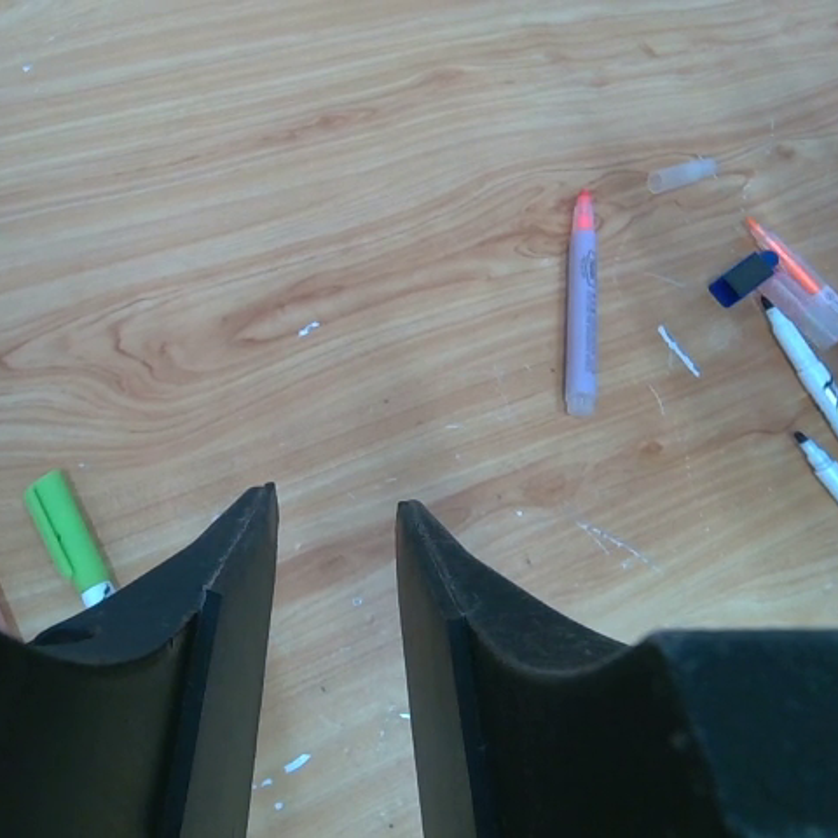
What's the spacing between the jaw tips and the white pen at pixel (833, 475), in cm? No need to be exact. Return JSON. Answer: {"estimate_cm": 23}
